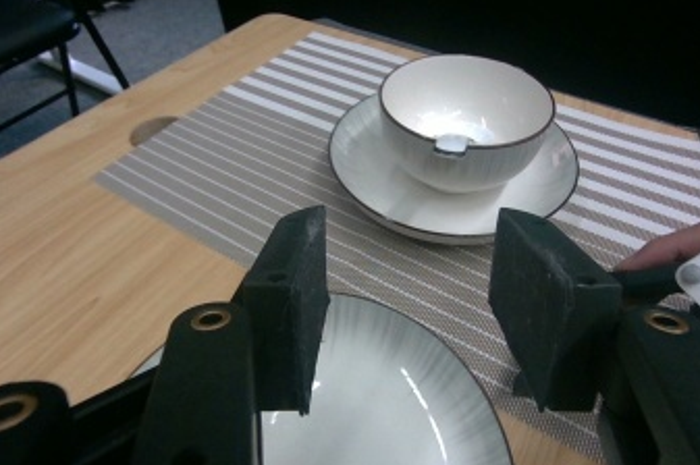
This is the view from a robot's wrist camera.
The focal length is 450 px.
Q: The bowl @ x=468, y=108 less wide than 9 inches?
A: yep
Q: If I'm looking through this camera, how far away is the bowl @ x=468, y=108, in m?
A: Around 0.342 metres.
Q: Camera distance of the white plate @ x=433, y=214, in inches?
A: 12.5 inches or so.
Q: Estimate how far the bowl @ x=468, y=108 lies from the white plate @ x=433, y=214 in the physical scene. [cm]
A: The distance is about 9.0 centimetres.
